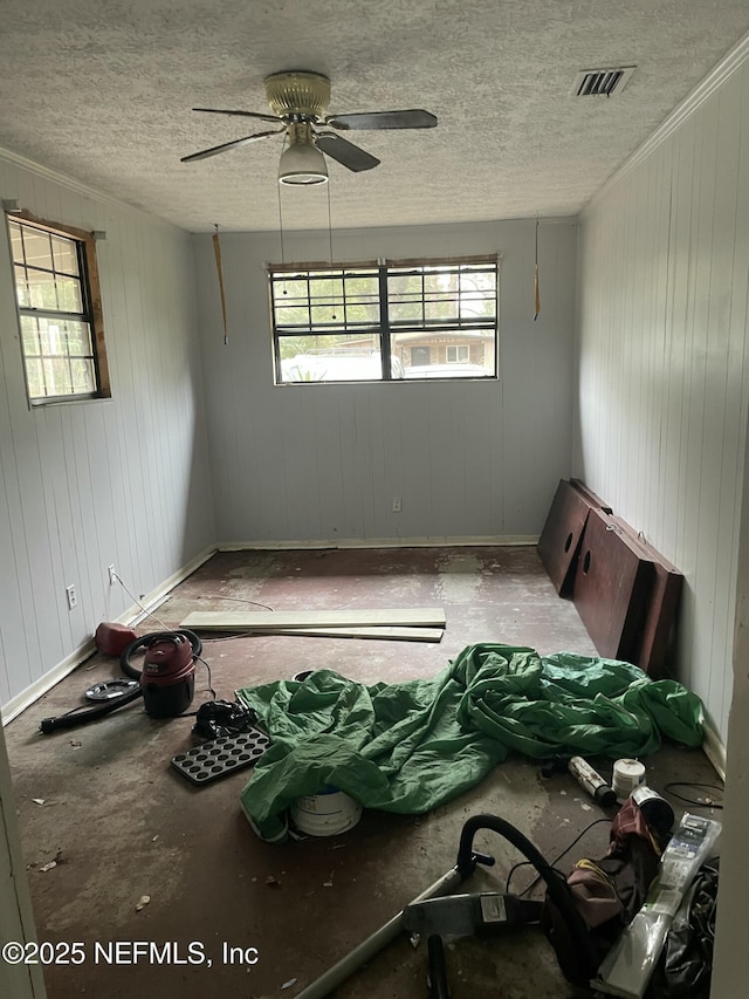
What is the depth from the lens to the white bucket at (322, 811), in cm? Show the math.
Opposite edges: (290, 813), (361, 813)
Real size parallel to the image plane ≈ 24.5 cm
Size in the image = 361 − 290 = 71 px
Focal length ≈ 670 px
Depth = focal length × real size ÷ size in the image = 670 × 24.5 ÷ 71 = 231.2 cm
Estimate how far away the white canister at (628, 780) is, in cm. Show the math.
Opposite edges: (621, 758), (621, 802)
Real size parallel to the image plane ≈ 15.9 cm
Size in the image = 802 − 758 = 44 px
Depth = focal length × real size ÷ size in the image = 670 × 15.9 ÷ 44 = 242.1 cm
